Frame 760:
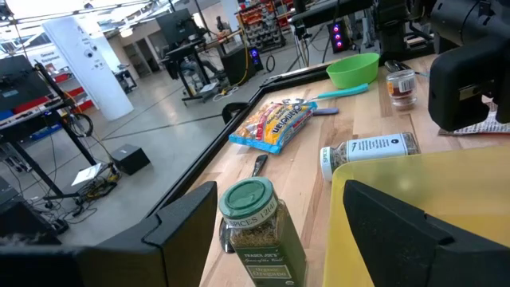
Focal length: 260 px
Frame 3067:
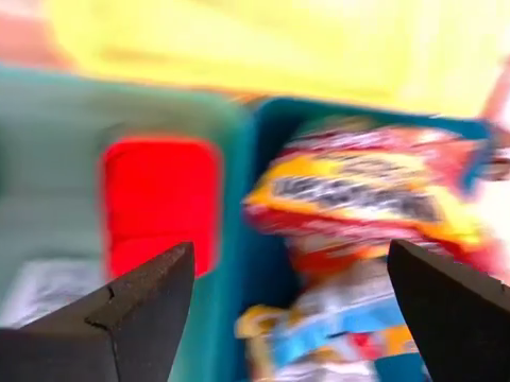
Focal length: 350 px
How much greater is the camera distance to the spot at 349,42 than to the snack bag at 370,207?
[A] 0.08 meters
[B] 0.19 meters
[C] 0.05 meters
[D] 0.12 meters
A
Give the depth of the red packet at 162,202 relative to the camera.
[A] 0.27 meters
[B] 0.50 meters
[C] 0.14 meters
C
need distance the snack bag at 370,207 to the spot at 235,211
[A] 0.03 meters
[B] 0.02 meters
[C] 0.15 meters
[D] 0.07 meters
D
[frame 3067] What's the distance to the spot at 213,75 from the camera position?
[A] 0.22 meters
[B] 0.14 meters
A
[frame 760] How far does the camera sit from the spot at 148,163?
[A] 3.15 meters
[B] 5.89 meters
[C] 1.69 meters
A
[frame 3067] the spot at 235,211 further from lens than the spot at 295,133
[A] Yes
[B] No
B
